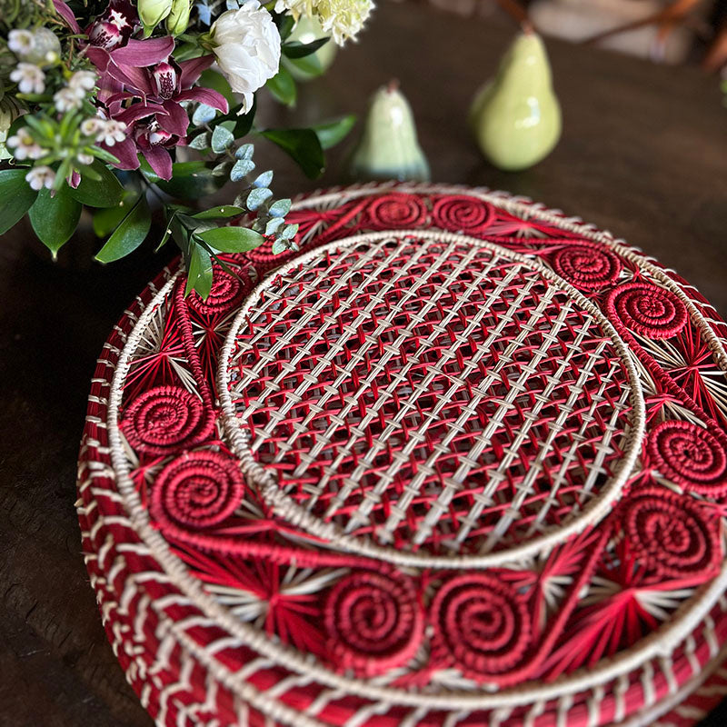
Distance of the green ceramic pear ornament near (517, 107) from the lens (millimetres)? Answer in a sentence. Its depth is about 811 mm.
How far away from the viewer does the woven lattice center panel near (430, 393) sit (millimetres)? Tell me briefly. Roughly 576 mm.
The beige woven rim near (424, 557) — depth (millimetres)? Tell me briefly. 511 mm or so.
Let me know the depth of the red spiral woven motif near (373, 622). Measure in millimetres. Answer in a sentence. The depth is 492 mm.
So how far away from us is point (689, 191) in this picture (millimetres)? Answer in a sentence. That's 859 mm.
How far back from the lens is point (676, 527) (millimetres)? Tell me briefly. 529 mm or so.
Work out how far point (582, 365) is from the camera's viewpoint. Measure in millimetres. Answer in a sentence. The camera is 595 mm from point (582, 365).
